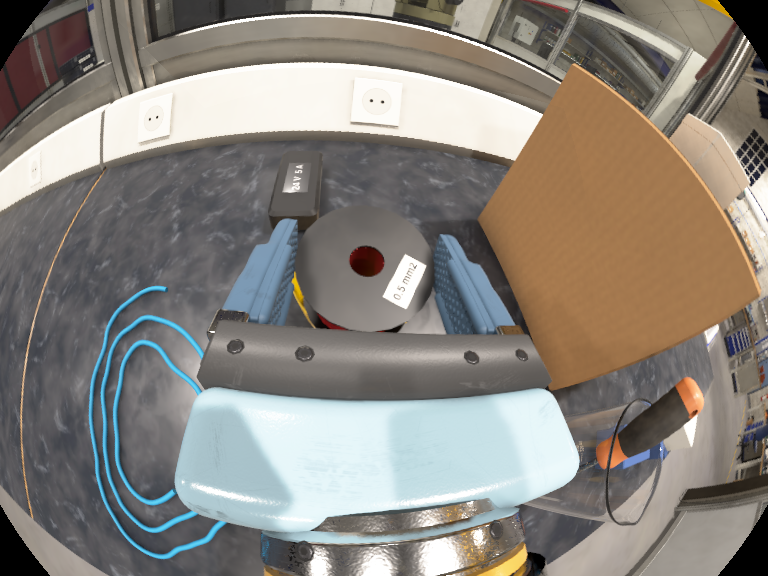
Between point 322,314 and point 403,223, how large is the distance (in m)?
0.075

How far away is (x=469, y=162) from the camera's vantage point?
0.448 metres

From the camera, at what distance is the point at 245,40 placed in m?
0.279

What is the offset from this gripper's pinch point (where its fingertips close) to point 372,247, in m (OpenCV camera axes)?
(0.003, 0.000, 0.000)

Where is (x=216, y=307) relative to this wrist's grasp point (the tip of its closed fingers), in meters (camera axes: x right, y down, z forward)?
(-0.165, 0.044, 0.087)

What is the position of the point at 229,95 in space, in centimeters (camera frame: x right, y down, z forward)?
(-26.3, -32.7, 31.4)

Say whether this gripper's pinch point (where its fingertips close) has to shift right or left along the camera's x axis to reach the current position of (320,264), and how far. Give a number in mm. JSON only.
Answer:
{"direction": "left", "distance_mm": 25}

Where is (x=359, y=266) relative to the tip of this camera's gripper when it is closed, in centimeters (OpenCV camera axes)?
(-0.6, 1.0, 2.2)

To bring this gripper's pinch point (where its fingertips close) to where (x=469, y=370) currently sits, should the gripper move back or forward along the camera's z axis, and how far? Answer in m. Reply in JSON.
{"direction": "back", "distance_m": 0.088}

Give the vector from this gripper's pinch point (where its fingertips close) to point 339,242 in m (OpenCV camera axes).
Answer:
(-0.016, -0.002, -0.004)

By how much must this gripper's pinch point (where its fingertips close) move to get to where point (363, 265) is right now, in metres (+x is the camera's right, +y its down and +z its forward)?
(-0.004, 0.009, 0.021)

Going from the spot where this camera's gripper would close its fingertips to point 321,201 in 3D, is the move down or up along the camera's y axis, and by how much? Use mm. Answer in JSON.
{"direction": "up", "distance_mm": 90}

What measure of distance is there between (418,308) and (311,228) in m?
0.076

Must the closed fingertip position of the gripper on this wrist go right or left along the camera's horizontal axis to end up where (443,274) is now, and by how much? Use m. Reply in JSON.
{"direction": "right", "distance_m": 0.041}

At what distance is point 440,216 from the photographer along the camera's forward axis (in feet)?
1.169

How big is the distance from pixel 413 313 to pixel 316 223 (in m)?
0.076

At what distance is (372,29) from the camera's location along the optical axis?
309mm

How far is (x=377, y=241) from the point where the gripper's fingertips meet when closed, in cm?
0.7

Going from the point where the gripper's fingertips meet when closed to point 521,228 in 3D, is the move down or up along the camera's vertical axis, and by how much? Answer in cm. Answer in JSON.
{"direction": "up", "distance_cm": 4.8}

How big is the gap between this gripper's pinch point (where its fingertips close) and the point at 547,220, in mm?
213
